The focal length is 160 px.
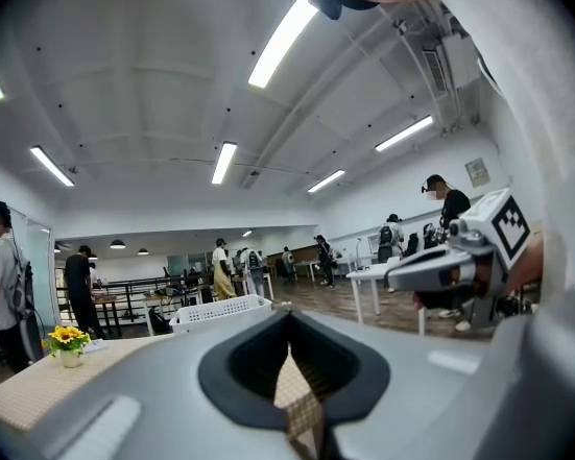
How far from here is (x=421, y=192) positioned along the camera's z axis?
3.145 m

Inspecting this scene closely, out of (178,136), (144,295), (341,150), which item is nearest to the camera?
(144,295)

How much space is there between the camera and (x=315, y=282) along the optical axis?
5067mm

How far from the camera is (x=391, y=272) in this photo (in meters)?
0.161

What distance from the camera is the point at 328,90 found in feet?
6.288

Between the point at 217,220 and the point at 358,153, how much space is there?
4047 millimetres

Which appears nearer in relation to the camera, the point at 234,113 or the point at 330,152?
the point at 234,113

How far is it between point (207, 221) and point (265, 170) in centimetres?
202.6

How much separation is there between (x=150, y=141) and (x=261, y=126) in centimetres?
222.3

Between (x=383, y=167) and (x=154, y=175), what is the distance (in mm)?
6067

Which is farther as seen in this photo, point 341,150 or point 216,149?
point 341,150

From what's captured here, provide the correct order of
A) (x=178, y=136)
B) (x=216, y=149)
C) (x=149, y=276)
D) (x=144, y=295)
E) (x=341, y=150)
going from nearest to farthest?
(x=144, y=295) → (x=178, y=136) → (x=216, y=149) → (x=341, y=150) → (x=149, y=276)

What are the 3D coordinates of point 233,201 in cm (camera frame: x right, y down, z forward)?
(-152.5, -79.9, 425.0)

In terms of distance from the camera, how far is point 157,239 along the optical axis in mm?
4787

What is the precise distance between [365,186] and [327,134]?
2.125 metres

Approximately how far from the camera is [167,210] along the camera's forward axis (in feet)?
10.666

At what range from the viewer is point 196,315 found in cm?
58.4

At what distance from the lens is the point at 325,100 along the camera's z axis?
2.036m

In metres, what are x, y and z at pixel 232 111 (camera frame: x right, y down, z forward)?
(-0.928, -2.029, 2.217)

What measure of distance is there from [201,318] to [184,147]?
3477 mm

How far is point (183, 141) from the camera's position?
2.537 metres

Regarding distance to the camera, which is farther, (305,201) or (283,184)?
(305,201)

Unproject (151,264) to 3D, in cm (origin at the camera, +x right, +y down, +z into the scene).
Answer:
(-508.0, 128.6, 471.7)
